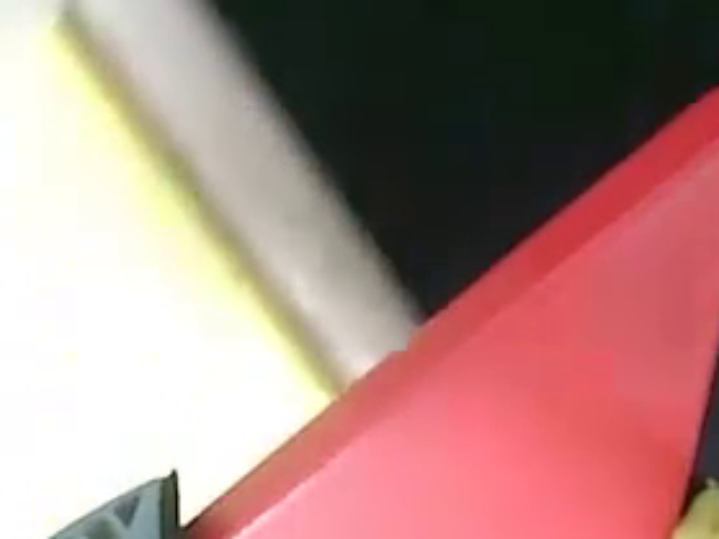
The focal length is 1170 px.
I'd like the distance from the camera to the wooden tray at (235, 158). approx. 14.6 cm
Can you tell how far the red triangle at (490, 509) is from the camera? approx. 11.5 cm
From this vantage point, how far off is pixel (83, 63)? approx. 14.0 cm
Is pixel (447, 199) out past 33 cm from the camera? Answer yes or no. no
